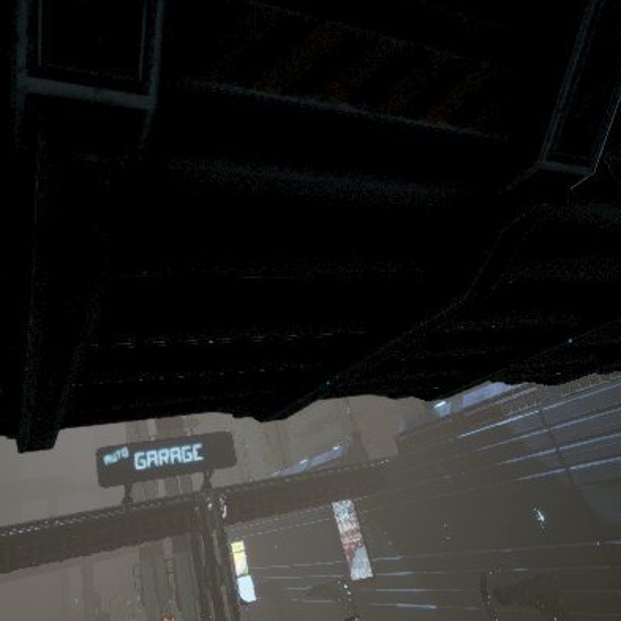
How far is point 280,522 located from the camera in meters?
49.0

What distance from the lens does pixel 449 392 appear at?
362 centimetres

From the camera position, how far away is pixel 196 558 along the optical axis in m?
30.5

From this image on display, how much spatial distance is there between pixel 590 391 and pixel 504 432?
493 cm

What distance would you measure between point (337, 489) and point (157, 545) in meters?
21.8

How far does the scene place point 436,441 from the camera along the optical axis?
3316 centimetres

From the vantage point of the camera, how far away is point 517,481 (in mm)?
28189

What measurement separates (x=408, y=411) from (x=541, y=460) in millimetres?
23376

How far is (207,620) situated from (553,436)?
21.3 meters

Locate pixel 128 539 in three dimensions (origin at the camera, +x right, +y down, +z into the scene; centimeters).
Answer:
(-1003, 1250, 2667)

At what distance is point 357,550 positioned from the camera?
39.6 meters

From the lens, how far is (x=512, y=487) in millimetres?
28415

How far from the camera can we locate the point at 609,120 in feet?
5.20

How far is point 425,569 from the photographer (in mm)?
33900

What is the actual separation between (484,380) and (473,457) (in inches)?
1145

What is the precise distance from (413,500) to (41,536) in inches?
890

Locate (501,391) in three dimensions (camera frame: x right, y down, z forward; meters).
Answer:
(10.03, 4.37, 29.49)

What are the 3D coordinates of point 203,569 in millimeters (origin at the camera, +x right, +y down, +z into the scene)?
(-6509, 15211, 29446)
